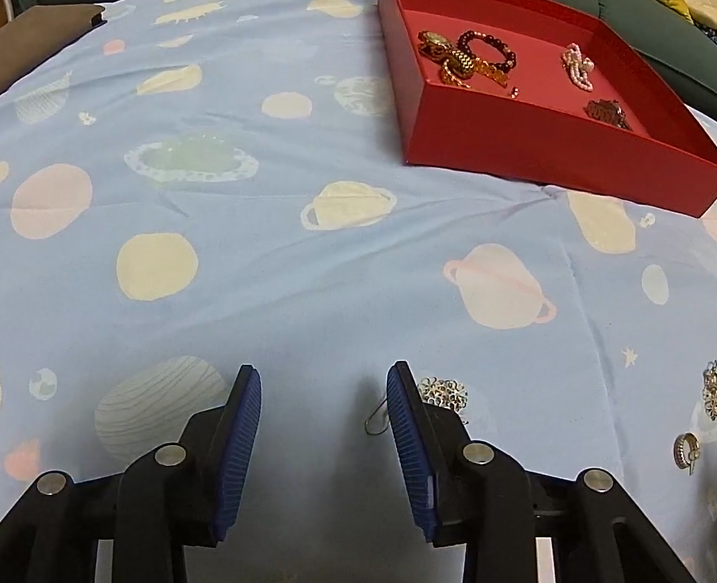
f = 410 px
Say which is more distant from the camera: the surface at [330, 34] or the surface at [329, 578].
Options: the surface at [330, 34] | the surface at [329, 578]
the surface at [330, 34]
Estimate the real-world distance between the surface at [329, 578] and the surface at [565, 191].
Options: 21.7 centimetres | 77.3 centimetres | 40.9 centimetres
21.7 centimetres
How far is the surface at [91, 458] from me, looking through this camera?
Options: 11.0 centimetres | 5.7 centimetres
11.0 centimetres
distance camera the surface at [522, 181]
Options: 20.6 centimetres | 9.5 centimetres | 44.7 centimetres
20.6 centimetres
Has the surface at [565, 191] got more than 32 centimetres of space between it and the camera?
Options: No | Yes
No
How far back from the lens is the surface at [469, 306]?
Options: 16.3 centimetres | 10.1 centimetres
16.3 centimetres
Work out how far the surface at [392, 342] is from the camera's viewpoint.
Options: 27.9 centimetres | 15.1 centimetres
15.1 centimetres
